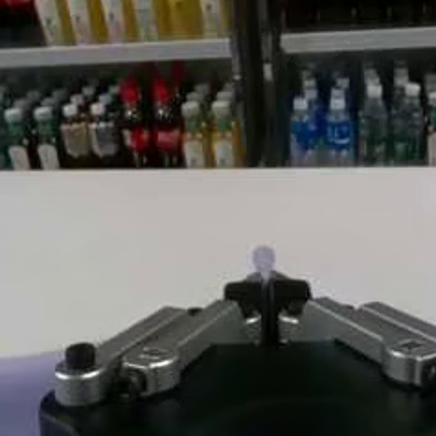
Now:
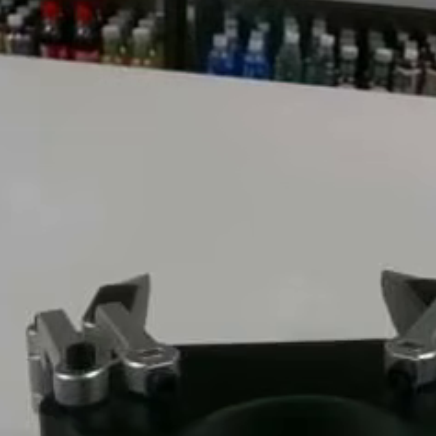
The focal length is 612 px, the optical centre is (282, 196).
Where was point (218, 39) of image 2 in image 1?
[298, 102]
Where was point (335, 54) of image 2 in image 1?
[422, 102]
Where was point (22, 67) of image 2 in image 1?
[104, 182]
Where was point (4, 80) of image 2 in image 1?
[86, 200]
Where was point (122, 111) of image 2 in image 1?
[212, 226]
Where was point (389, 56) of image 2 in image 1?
out of view
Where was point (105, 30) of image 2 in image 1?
[185, 107]
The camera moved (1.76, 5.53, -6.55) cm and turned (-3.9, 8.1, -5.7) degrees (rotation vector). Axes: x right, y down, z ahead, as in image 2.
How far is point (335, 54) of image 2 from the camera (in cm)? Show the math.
Same point in image 1: (422, 102)
Lens distortion: small
With the camera's turn undone = (422, 102) rotated by (3.9, -8.1, 5.7) degrees = (345, 72)
Parallax in y = 72 - 54 = 18 px
Pixels from centre = 72 - 196 = -124 px
Depth = (focal length × move down - pixels from centre × move ahead) / parallax = (612 × 5.53 - (-124) × (-6.55)) / 18 = (3384.36 - 812.2) / 18 = 2572.16 / 18 = 142.9 cm
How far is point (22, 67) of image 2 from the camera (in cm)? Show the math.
Same point in image 1: (104, 182)
Lens distortion: small
With the camera's turn undone = (104, 182) rotated by (3.9, -8.1, 5.7) degrees = (9, 115)
Parallax in y = 115 - 67 = 48 px
Pixels from centre = 115 - 196 = -81 px
Depth = (focal length × move down - pixels from centre × move ahead) / parallax = (612 × 5.53 - (-81) × (-6.55)) / 48 = (3384.36 - 530.55) / 48 = 2853.81 / 48 = 59.5 cm
